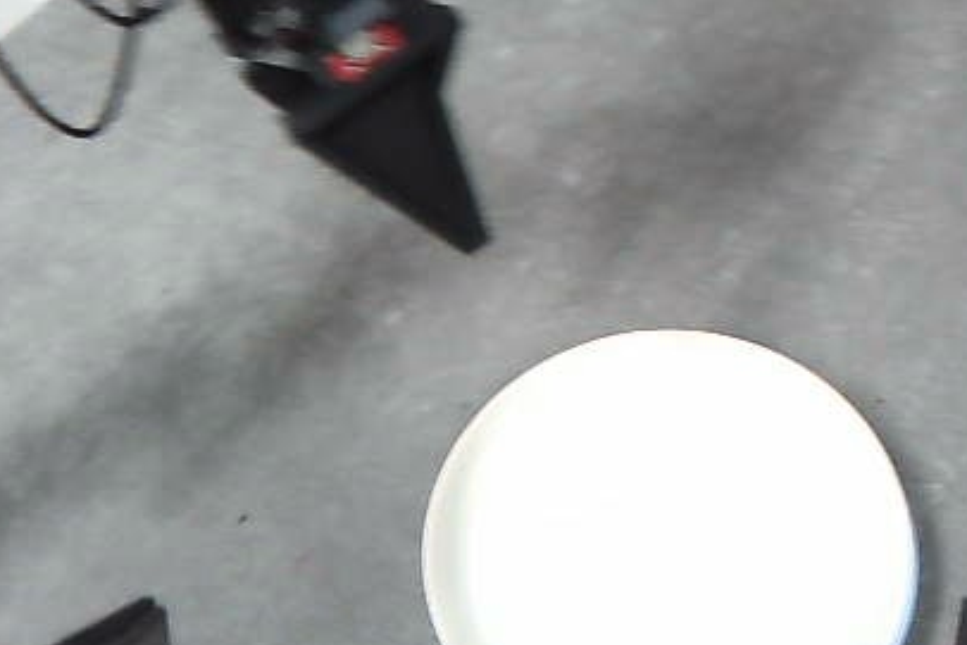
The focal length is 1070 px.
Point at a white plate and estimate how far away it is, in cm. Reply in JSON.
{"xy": [672, 565], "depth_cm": 47.2}
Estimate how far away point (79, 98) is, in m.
0.776
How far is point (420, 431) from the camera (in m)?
0.541
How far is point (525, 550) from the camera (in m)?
0.482
